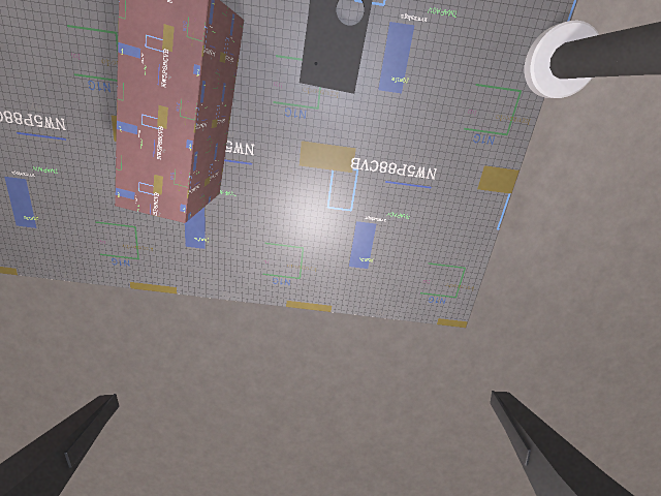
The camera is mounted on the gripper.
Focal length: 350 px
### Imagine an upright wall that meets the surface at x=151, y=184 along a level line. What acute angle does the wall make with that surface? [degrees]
90 degrees.

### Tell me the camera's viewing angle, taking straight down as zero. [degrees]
23 degrees.

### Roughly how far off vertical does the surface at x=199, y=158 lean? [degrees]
0 degrees.

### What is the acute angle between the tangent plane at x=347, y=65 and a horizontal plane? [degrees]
0 degrees.

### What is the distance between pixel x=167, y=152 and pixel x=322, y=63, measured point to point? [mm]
235 millimeters.

